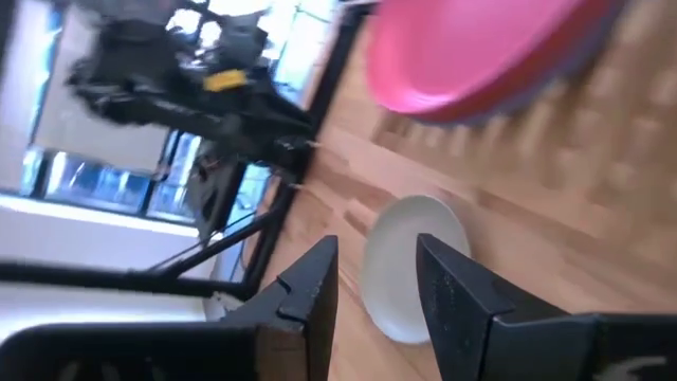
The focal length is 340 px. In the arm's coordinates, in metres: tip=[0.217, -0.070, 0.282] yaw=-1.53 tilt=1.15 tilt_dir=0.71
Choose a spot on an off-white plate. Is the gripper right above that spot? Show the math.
Off-white plate: pixel (419, 215)
Going straight down, the gripper lands at: (670, 309)
Offset right in the image ≈ -0.230 m
Offset up in the image ≈ 0.147 m
Image right, in the arm's axes = (cos(yaw), sin(yaw)) = (cos(-1.53), sin(-1.53)) = (0.041, -0.999)
Image up, in the arm's axes = (-sin(yaw), cos(yaw)) = (0.999, 0.041)
Move = offset right × image right + offset up × image up = -0.230 × (0.041, -0.999) + 0.147 × (0.999, 0.041) = (0.137, 0.236) m
New position = tip + move = (0.217, -0.070) + (0.137, 0.236) = (0.354, 0.166) m
Length of the move = √(0.137² + 0.236²) = 0.273 m
Lined up (within 0.02 m)? 0.273 ≥ 0.02, so no
